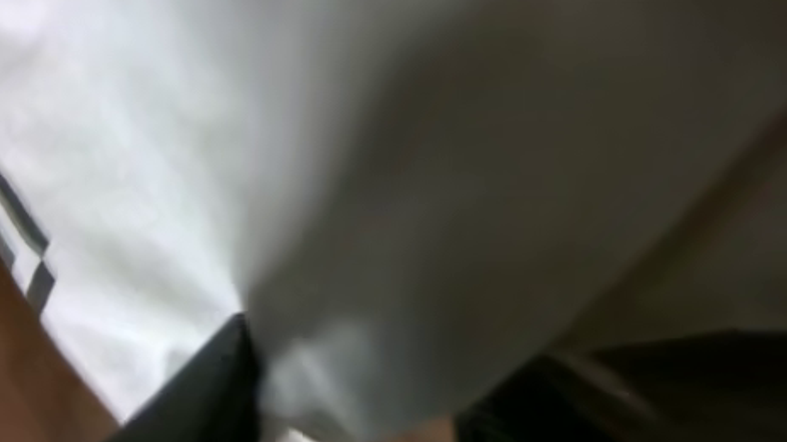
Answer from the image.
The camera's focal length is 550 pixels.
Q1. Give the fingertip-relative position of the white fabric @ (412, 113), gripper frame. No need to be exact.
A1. 1cm to the right, then 4cm up, then 0cm forward.

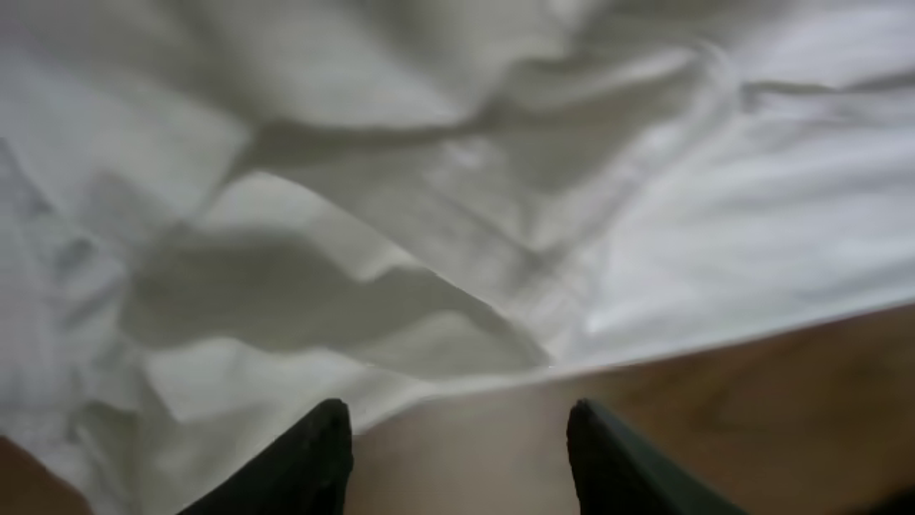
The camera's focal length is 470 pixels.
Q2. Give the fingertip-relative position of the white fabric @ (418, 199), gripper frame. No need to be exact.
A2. 1cm to the left, then 2cm up, then 7cm forward.

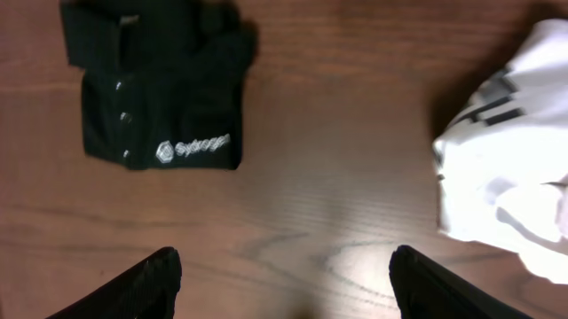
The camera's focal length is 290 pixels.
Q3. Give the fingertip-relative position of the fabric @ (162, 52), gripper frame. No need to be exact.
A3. 13cm to the left, then 4cm up, then 26cm forward.

